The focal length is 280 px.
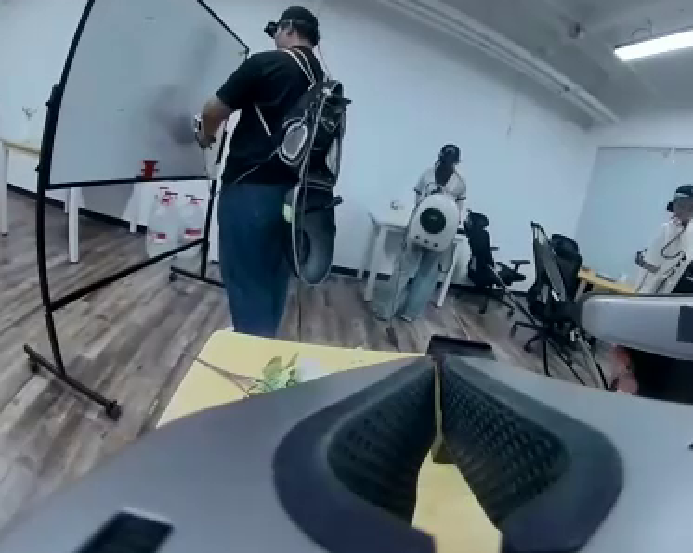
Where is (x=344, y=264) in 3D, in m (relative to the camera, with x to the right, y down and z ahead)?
(-0.024, -0.132, 3.206)

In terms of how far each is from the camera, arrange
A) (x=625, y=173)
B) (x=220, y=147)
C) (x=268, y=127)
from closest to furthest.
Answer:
(x=268, y=127), (x=220, y=147), (x=625, y=173)

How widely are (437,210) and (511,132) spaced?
2063 millimetres

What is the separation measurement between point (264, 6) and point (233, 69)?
4.885 feet

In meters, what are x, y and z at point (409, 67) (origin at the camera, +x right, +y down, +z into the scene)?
(0.568, -2.297, 2.539)

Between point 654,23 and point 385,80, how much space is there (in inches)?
124.05

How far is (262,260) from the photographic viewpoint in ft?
3.923

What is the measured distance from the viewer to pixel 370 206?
302.1 centimetres

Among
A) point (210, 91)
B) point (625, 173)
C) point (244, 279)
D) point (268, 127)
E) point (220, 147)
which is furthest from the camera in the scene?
point (625, 173)

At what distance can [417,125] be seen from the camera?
9.069 ft

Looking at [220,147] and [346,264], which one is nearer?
[220,147]

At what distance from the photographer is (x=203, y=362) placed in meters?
0.547

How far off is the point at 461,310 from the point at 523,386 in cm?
308.3

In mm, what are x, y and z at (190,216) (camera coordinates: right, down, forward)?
(-1516, -518, 2694)

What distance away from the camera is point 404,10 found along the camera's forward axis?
6.672 ft

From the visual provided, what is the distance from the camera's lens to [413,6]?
194.1 centimetres

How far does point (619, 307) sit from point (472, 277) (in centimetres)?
322.1

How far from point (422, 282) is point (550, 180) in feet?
8.296

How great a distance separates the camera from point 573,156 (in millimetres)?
2866

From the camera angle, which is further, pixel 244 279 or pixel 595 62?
pixel 595 62

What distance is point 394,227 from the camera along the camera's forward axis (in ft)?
8.469

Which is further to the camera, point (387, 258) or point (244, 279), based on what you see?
point (387, 258)

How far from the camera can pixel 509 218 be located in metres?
3.100
